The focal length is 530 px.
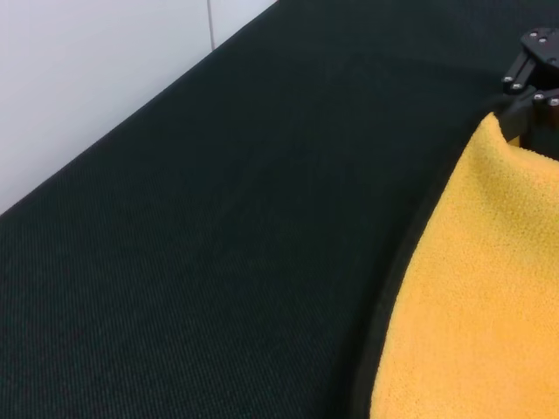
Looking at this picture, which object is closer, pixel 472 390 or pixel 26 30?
pixel 472 390

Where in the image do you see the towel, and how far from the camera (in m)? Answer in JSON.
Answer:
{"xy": [472, 288], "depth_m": 0.326}

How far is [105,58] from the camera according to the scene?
1.452 ft

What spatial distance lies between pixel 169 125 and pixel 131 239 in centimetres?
13.4

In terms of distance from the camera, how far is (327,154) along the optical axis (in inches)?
16.50

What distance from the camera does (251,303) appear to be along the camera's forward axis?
31.4 cm

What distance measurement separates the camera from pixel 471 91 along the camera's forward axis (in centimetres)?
48.2

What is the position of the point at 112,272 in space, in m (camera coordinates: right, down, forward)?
(-0.100, 0.038, 0.332)

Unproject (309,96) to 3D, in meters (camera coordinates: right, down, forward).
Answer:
(0.032, -0.105, 0.481)

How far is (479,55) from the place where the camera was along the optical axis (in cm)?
52.9

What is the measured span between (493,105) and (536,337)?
23.0 cm

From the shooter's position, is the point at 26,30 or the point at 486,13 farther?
the point at 486,13

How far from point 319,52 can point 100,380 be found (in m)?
0.385

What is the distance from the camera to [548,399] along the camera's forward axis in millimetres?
275

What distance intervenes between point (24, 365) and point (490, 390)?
0.245m

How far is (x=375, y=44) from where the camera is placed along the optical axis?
0.550 m

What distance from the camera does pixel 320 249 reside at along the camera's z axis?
34.5 centimetres

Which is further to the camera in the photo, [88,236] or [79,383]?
[88,236]
